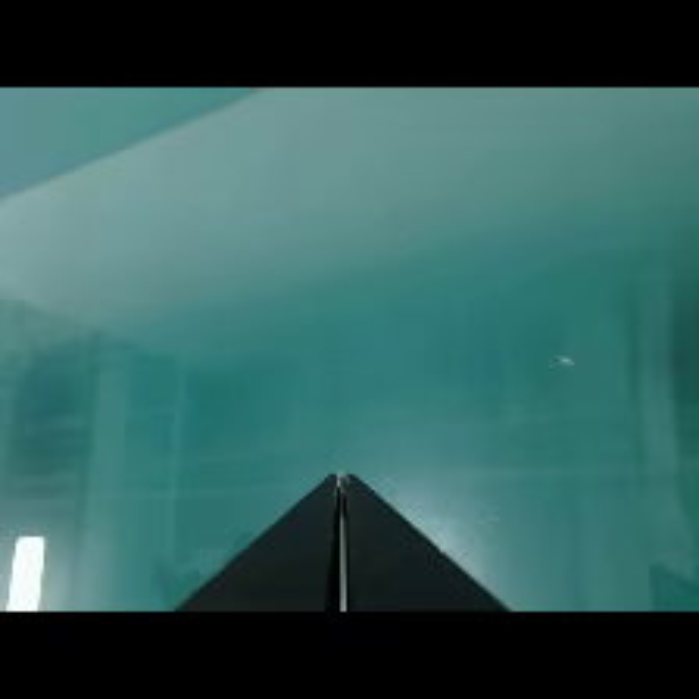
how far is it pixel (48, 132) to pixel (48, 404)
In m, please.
0.233 m
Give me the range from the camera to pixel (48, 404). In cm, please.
About 60.4 cm from the camera.
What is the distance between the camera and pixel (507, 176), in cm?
About 44.6 cm from the camera.
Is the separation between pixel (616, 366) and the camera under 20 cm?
No
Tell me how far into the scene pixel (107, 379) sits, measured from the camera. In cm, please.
The depth is 57.6 cm.
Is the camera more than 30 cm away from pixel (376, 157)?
Yes
